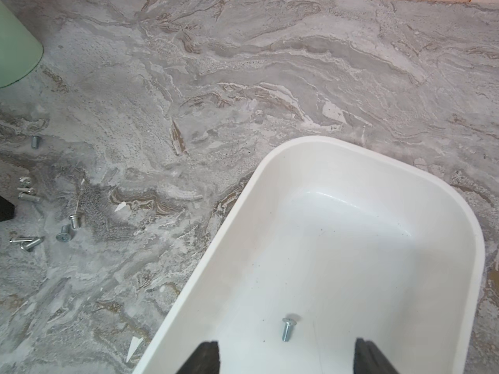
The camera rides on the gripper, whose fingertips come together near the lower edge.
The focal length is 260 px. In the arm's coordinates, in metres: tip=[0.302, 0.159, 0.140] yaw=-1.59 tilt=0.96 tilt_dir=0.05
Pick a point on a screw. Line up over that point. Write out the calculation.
Screw: pixel (289, 321)
Going straight down, the gripper lands at: (304, 354)
Error right in the image ≈ -0.012 m
Error up in the image ≈ 0.023 m
Image right, in the arm's axes = (cos(yaw), sin(yaw)) = (cos(-1.59), sin(-1.59)) = (-0.019, -1.000)
Image up, in the arm's axes = (-sin(yaw), cos(yaw)) = (1.000, -0.019)
Move = error right * image right + error up * image up = -0.012 * (-0.019, -1.000) + 0.023 * (1.000, -0.019) = (0.023, 0.012) m
New position = tip + move = (0.302, 0.159) + (0.023, 0.012) = (0.325, 0.171) m
Length of the move = sqrt(0.023^2 + 0.012^2) = 0.026 m
Lined up before moving (within 0.02 m)? 0.026 >= 0.02, so no
